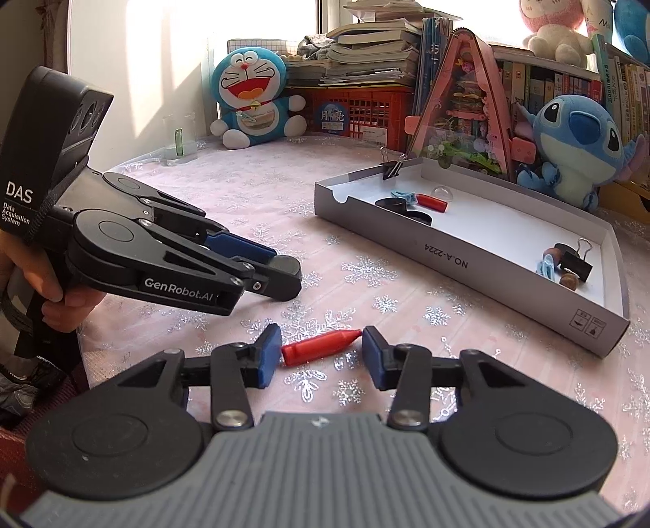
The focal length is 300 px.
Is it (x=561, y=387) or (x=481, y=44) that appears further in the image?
(x=481, y=44)

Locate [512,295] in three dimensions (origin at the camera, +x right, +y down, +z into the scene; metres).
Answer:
(0.133, 0.026, 0.179)

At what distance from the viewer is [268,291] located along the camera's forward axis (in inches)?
7.56

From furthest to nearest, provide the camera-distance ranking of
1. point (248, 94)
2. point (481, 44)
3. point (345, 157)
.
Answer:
point (248, 94)
point (345, 157)
point (481, 44)

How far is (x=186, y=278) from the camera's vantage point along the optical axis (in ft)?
0.404

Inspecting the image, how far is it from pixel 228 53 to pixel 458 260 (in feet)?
2.415

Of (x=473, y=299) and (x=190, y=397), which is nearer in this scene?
(x=190, y=397)

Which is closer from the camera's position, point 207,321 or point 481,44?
point 207,321

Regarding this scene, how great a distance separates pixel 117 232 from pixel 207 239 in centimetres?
8.7

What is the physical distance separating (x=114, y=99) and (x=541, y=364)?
0.751 m

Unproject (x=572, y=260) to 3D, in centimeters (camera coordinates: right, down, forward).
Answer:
(22.8, 0.2, 20.4)

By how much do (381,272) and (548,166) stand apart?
1.022 ft

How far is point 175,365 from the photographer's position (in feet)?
0.249

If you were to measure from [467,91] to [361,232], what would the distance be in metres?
0.299

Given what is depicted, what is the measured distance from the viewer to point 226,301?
143 millimetres

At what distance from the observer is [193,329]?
177mm

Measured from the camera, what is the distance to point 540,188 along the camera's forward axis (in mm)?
317

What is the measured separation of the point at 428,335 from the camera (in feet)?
0.564

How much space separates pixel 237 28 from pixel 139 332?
77.2cm

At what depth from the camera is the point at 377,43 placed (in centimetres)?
47.5

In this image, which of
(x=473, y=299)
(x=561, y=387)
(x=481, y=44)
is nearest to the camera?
(x=561, y=387)

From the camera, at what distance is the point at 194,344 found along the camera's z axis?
6.52 inches

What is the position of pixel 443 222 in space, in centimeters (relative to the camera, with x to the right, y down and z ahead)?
(12.9, -3.7, 29.9)
